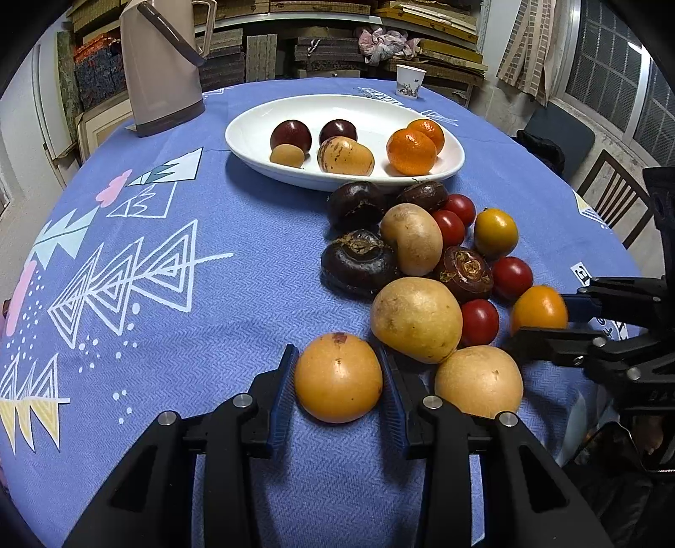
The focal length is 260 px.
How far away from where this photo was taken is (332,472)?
0.09m

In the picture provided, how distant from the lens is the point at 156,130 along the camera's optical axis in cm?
33.2

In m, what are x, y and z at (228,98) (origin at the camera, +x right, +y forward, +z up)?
(-0.247, 0.428, 0.421)

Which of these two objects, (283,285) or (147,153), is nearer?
(283,285)

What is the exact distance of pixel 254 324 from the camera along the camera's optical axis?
136mm

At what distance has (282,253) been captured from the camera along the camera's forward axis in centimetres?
16.9

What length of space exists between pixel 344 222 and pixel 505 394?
13.4cm

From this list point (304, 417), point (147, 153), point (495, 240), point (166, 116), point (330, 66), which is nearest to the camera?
point (304, 417)

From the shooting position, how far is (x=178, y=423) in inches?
2.44

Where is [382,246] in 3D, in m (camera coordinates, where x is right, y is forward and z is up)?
(0.025, 0.148, 0.024)

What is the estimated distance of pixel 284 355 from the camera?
109mm

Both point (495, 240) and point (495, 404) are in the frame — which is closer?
point (495, 404)

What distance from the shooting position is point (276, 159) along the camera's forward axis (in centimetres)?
19.9

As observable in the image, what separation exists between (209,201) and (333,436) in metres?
0.20

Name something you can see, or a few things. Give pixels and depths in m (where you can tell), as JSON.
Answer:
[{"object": "yellow-orange round fruit", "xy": [338, 382], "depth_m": 0.095}, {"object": "blue patterned cloth", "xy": [168, 337], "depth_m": 0.126}, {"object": "beige thermos jug", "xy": [160, 71]}, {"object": "white oval dish", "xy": [359, 110], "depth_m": 0.313}, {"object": "paper cup", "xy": [410, 81], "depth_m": 0.448}]

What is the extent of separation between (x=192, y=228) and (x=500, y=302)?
0.776 ft

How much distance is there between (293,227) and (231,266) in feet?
0.17

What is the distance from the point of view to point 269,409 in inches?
3.02
